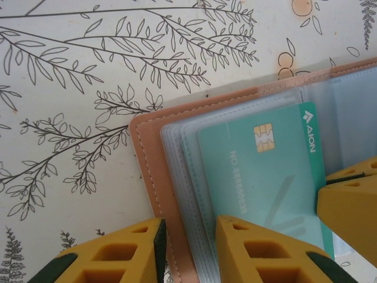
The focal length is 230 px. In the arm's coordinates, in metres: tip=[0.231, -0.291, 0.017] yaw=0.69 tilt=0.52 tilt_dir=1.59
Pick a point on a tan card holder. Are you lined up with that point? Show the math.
Tan card holder: pixel (147, 171)
Going straight down, the gripper lands at: (187, 224)
Error right in the picture ≈ -0.015 m
Error up in the picture ≈ 0.023 m
Picture right, in the arm's axes = (cos(yaw), sin(yaw)) = (cos(0.69), sin(0.69)) = (0.771, 0.637)
Picture up, in the arm's axes = (-sin(yaw), cos(yaw)) = (-0.637, 0.771)
Move = error right × picture right + error up × picture up = -0.015 × (0.771, 0.637) + 0.023 × (-0.637, 0.771) = (-0.026, 0.008) m
Target = tip + move = (0.231, -0.291) + (-0.026, 0.008) = (0.205, -0.283) m
Distance to move = √((-0.026)² + 0.008²) = 0.027 m
Lined up (within 0.02 m)? 0.027 ≥ 0.02, so no
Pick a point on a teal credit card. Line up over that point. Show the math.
Teal credit card: pixel (259, 171)
Going straight down, the gripper lands at: (187, 224)
Error right in the picture ≈ 0.030 m
Error up in the picture ≈ 0.022 m
Picture right, in the arm's axes = (cos(yaw), sin(yaw)) = (cos(0.69), sin(0.69)) = (0.771, 0.637)
Picture up, in the arm's axes = (-sin(yaw), cos(yaw)) = (-0.637, 0.771)
Move = error right × picture right + error up × picture up = 0.030 × (0.771, 0.637) + 0.022 × (-0.637, 0.771) = (0.009, 0.036) m
Target = tip + move = (0.231, -0.291) + (0.009, 0.036) = (0.240, -0.255) m
Distance to move = √(0.009² + 0.036²) = 0.037 m
Lined up before moving (within 0.02 m)? 0.037 ≥ 0.02, so no
